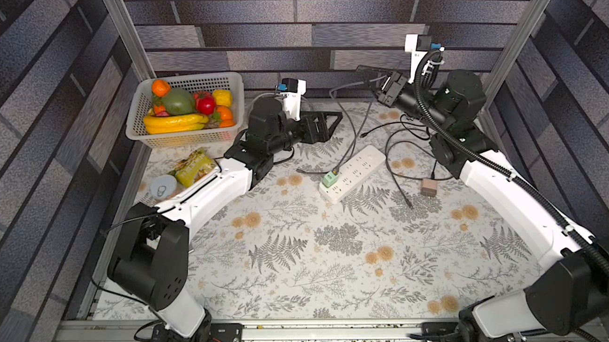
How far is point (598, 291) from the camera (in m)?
0.45
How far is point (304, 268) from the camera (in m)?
0.86
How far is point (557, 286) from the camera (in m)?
0.42
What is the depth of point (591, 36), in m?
0.80
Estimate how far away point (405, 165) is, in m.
1.06
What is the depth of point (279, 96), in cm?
122.4
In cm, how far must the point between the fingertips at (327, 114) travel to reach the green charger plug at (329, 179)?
21.3
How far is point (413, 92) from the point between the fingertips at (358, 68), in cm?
12.0
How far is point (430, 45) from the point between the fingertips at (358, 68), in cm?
13.9
